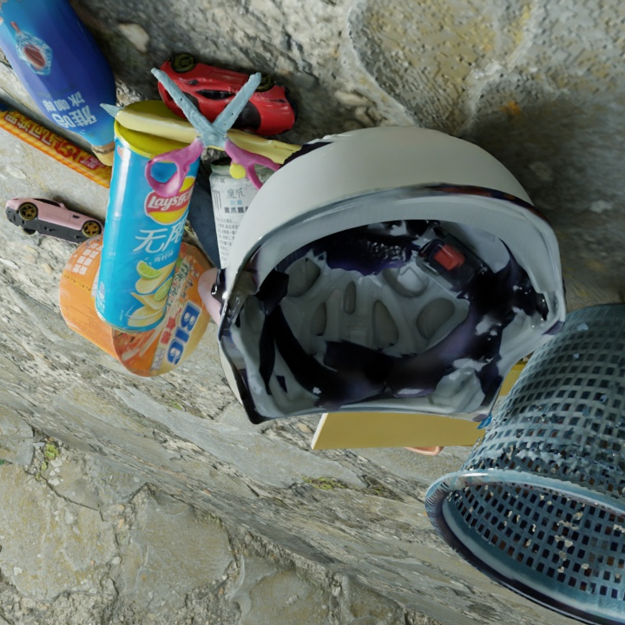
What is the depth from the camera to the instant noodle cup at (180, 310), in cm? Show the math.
Opposite edges: (60, 313), (208, 314)
True span across the line of sight: about 16.2 cm
Apparent span = sqrt((208 - 60)^2 + (314 - 313)^2) = 148 px
Focal length: about 800 px
Distance from the camera = focal length * true span / apparent span = 800 * 16.2 / 148 = 87.6 cm
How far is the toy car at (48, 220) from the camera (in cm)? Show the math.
Opposite edges: (5, 210), (102, 228)
True span across the line of sight: about 11.3 cm
Apparent span = sqrt((102 - 5)^2 + (228 - 210)^2) = 99 px
Distance from the camera = focal length * true span / apparent span = 800 * 11.3 / 99 = 91.3 cm
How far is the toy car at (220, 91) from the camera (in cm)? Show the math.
Opposite edges: (157, 83), (295, 115)
True span across the line of sight: about 10.3 cm
Apparent span = sqrt((295 - 157)^2 + (115 - 83)^2) = 142 px
Distance from the camera = focal length * true span / apparent span = 800 * 10.3 / 142 = 58.0 cm
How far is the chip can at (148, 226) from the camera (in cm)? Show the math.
Opposite edges: (156, 137), (134, 332)
True span across the line of sight: about 16.8 cm
Apparent span = sqrt((156 - 134)^2 + (332 - 137)^2) = 196 px
Distance from the camera = focal length * true span / apparent span = 800 * 16.8 / 196 = 68.6 cm
